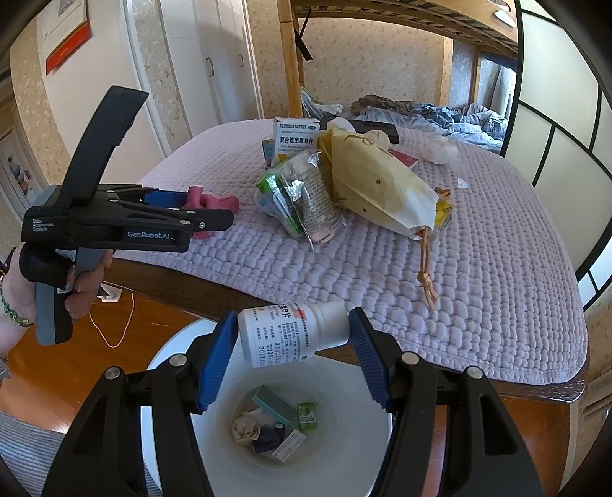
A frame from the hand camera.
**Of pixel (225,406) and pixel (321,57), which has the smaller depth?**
pixel (225,406)

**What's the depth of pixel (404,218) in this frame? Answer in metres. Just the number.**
0.150

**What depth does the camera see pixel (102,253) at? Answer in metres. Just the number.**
0.134

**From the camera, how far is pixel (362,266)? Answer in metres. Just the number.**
0.189

